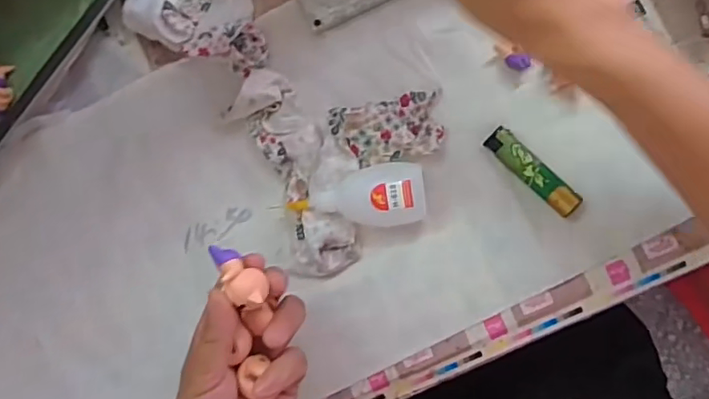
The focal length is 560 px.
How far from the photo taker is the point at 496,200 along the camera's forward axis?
16.62 inches

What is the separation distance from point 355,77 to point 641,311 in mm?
854

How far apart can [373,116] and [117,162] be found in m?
0.22

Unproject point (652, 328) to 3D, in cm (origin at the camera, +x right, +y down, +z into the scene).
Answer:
(55.3, 23.9, 104.7)

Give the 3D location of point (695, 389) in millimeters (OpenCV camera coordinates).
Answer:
(615, 343, 1017)

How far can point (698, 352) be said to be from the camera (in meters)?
1.02

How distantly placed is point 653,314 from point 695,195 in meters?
0.82

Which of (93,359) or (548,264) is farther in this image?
(93,359)

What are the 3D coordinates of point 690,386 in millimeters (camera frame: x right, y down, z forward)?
(608, 339, 1022)

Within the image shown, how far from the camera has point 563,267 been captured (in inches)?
16.25

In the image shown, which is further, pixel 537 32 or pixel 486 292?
pixel 486 292

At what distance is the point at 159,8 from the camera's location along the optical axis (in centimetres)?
44.5

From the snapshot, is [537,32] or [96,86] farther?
[96,86]

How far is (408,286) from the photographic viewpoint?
423 mm

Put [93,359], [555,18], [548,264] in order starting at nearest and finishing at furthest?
[555,18] < [548,264] < [93,359]

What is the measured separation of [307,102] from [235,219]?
0.11m

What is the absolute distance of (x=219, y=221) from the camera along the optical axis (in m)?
0.45

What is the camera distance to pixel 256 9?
0.46 m

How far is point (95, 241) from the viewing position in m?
0.46

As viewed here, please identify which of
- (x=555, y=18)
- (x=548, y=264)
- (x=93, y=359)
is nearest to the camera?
(x=555, y=18)

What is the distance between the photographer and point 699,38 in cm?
41.3

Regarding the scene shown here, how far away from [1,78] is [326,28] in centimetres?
26.9

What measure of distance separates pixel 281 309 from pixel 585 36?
24.4cm
